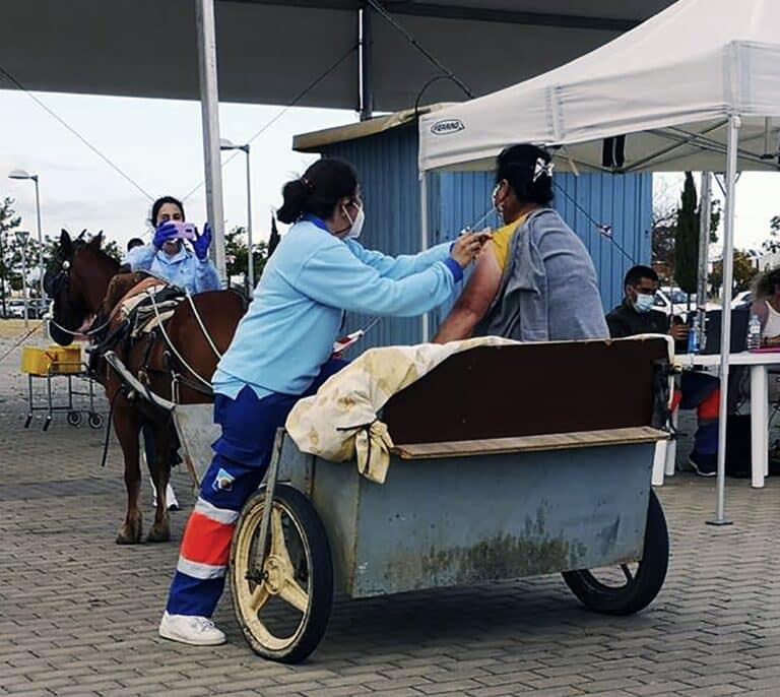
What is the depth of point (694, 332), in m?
10.637
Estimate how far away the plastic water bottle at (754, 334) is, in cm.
1060.5
